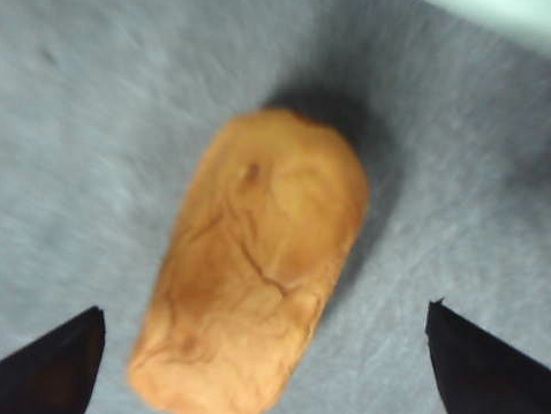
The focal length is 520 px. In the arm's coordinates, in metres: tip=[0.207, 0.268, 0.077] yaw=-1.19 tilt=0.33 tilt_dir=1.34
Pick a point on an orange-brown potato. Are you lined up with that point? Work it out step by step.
Orange-brown potato: at (270, 221)
Going straight down, the gripper lands at: (273, 316)
Offset right in the picture ≈ -0.001 m
Offset up in the picture ≈ 0.023 m
Picture right, in the arm's axes = (cos(yaw), sin(yaw)) = (cos(-1.19), sin(-1.19)) = (0.372, -0.928)
Picture up, in the arm's axes = (-sin(yaw), cos(yaw)) = (0.928, 0.372)
Move = offset right × picture right + offset up × picture up = -0.001 × (0.372, -0.928) + 0.023 × (0.928, 0.372) = (0.021, 0.009) m
New position = tip + move = (0.207, 0.268) + (0.021, 0.009) = (0.228, 0.277) m
Distance to move = √(0.021² + 0.009²) = 0.023 m
Lined up (within 0.02 m)? 0.023 ≥ 0.02, so no
